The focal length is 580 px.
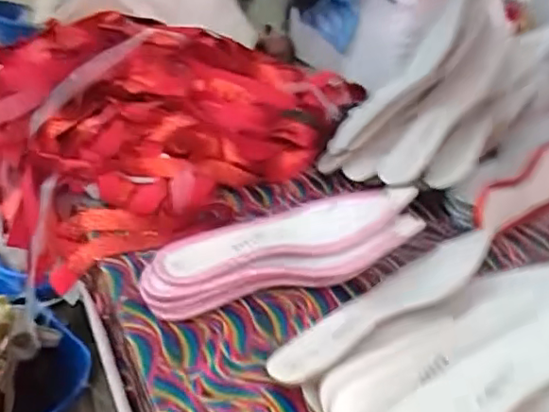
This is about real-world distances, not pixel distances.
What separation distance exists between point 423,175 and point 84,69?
44.0cm

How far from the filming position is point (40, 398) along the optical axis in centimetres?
114.3

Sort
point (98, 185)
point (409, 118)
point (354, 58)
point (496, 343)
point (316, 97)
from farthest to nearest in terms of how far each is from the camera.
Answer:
point (354, 58) → point (316, 97) → point (409, 118) → point (98, 185) → point (496, 343)

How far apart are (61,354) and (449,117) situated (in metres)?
0.86

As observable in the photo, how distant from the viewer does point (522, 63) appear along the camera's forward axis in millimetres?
737

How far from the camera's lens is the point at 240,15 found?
1.05 meters

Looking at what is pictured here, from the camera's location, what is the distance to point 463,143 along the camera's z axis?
2.288ft

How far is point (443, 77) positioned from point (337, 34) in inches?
18.51

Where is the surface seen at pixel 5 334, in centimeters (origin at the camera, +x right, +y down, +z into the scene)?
(-46.9, 22.3, 102.3)

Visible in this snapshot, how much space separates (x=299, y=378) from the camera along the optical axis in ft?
1.43

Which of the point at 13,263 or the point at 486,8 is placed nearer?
the point at 486,8

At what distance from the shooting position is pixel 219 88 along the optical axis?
30.49 inches

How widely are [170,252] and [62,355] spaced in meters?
0.72

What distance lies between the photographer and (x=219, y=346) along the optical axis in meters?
0.48

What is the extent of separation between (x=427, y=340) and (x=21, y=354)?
2.859 feet

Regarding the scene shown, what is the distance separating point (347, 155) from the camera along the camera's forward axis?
29.16 inches

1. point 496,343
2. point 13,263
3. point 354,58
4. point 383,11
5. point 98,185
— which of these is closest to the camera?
point 496,343

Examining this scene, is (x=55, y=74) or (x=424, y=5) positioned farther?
(x=424, y=5)

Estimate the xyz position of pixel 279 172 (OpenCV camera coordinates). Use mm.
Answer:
(6, -43, 757)

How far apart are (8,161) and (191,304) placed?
39.4 cm

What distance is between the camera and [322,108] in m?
0.82

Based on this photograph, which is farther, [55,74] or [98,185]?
[55,74]

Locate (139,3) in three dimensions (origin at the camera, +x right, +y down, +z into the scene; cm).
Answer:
(-21.8, -32.7, 94.4)
